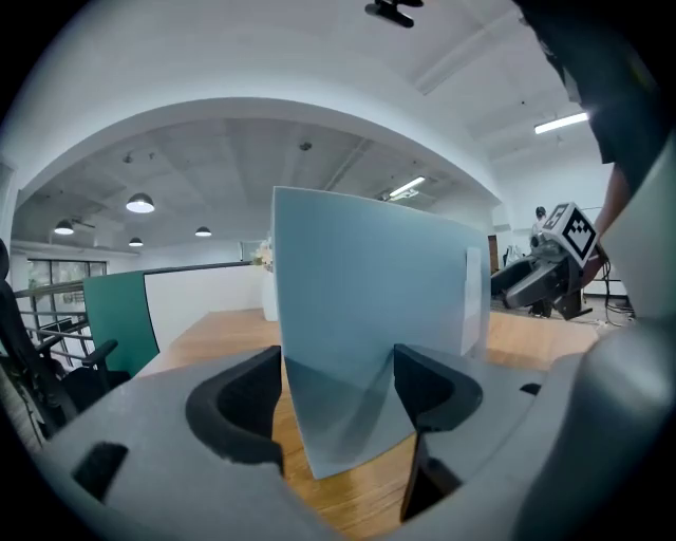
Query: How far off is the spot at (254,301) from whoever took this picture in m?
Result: 0.723
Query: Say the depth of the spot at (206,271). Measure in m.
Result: 0.632
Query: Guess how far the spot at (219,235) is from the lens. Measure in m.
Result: 4.883
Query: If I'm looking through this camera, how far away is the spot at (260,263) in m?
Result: 0.502
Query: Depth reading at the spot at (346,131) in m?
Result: 1.188
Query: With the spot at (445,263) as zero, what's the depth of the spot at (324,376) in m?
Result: -0.030
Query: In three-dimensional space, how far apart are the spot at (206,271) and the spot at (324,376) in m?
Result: 0.829
